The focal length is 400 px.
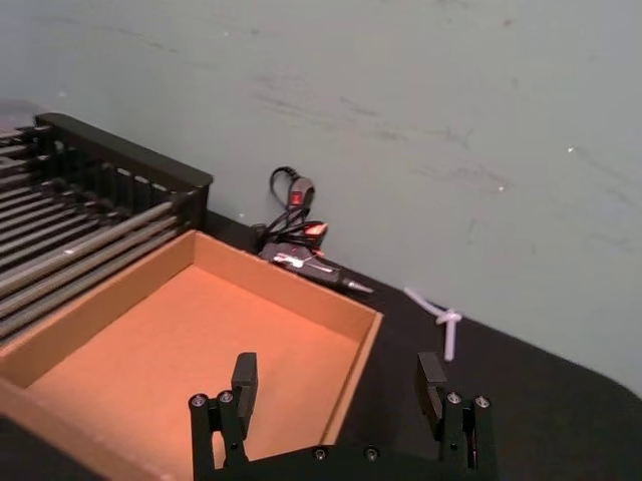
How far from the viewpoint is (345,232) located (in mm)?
452

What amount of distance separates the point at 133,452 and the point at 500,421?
0.923 feet

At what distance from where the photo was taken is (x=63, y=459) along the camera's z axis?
0.746 ft

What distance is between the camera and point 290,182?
0.449m

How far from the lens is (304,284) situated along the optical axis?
36.7 centimetres

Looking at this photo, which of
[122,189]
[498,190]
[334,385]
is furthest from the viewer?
[122,189]

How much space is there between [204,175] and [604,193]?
14.46 inches

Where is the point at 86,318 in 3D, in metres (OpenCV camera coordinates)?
(-0.173, 0.052, 0.286)

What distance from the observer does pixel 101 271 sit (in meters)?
0.297

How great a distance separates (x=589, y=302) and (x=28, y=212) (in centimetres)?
57.4

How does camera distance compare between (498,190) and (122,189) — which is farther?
(122,189)

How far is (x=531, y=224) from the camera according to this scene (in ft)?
1.236

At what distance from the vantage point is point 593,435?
1.130 ft

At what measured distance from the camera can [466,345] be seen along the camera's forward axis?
0.406 metres

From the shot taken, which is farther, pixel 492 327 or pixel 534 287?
pixel 492 327

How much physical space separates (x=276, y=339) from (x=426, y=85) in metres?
0.266

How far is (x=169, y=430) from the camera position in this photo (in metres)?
0.257

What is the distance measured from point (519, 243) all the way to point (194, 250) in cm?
32.4

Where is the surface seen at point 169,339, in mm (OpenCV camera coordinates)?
(-126, 75, 320)

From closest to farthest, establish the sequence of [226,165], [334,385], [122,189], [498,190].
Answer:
[334,385], [498,190], [122,189], [226,165]

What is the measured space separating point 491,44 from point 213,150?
313 millimetres

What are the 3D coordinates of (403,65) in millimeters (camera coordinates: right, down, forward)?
(73, -165, 357)

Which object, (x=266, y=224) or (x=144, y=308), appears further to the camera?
(x=266, y=224)
